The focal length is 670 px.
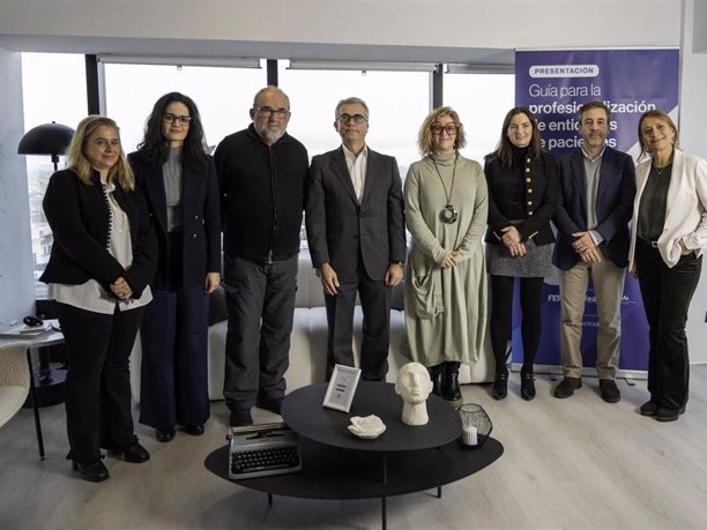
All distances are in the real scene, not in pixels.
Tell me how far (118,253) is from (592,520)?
7.13 ft

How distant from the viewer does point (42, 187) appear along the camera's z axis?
4809 mm

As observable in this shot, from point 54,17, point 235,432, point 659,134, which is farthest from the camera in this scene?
point 54,17

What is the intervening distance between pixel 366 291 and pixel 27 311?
2.57 meters

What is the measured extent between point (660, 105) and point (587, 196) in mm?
1057

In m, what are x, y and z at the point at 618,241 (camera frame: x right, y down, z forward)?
(1.50, -0.13, 3.77)

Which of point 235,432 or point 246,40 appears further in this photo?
point 246,40

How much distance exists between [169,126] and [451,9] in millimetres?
2236

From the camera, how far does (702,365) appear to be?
4.58 metres

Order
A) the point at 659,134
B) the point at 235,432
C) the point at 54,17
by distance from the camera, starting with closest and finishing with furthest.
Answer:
the point at 235,432 → the point at 659,134 → the point at 54,17

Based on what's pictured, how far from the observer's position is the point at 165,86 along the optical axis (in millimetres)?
4970

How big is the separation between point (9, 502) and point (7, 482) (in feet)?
0.70

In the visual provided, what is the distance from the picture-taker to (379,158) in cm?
353

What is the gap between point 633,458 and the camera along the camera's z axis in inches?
122

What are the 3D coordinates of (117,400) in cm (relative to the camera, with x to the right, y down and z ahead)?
(-104, 59, 295)

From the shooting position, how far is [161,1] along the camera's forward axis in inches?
164

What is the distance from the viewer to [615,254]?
3.78 meters

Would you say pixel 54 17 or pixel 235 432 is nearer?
pixel 235 432

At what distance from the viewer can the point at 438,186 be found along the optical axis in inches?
141

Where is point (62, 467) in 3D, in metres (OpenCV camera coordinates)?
(-1.32, 0.92, 3.05)

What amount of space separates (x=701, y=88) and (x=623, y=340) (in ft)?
5.71

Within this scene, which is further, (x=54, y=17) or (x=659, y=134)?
(x=54, y=17)

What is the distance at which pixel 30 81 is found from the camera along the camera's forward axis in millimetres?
4810
